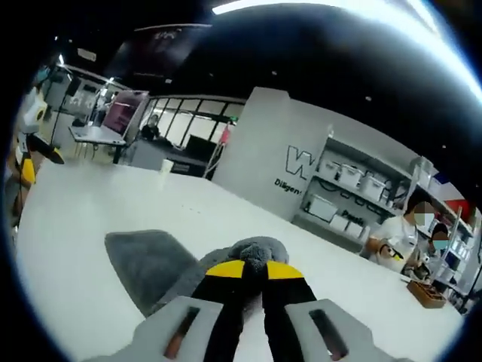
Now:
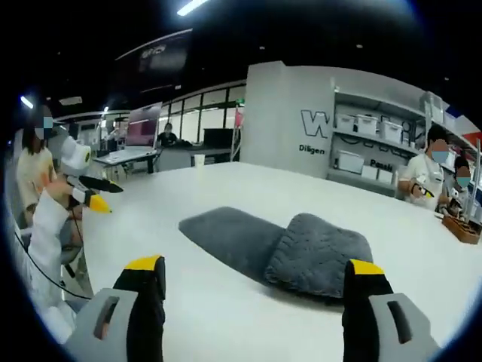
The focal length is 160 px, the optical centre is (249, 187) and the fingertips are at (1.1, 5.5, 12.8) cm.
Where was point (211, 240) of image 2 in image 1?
[127, 269]
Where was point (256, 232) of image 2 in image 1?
[173, 274]
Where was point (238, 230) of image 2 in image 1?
[159, 265]
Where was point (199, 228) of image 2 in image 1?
[124, 249]
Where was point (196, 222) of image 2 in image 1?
[123, 241]
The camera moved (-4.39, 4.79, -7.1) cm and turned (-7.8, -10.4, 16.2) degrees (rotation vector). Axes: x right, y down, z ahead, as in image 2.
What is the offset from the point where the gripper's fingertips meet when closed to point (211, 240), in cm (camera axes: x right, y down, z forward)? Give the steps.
In image 1: (127, 269)
Lens distortion: too large to triangulate
Estimated depth ~ 29.9 cm
Right of the camera ~ -7.6 cm
Down from the camera ~ 10.5 cm
Offset = (right, down, depth) - fingertips = (-7.6, 10.5, 29.9) - (1.1, 5.5, 12.8) = (-8.7, 5.0, 17.1) cm
Would closing now pinch that exact spot? no
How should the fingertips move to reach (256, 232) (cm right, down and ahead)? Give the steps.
In image 1: (173, 274)
Lens distortion: too large to triangulate
Estimated depth ~ 34.0 cm
Right of the camera ~ 1.5 cm
Down from the camera ~ 9.8 cm
Offset = (right, down, depth) - fingertips = (1.5, 9.8, 34.0) - (1.1, 5.5, 12.8) = (0.4, 4.3, 21.2) cm
Would closing now pinch that exact spot? no
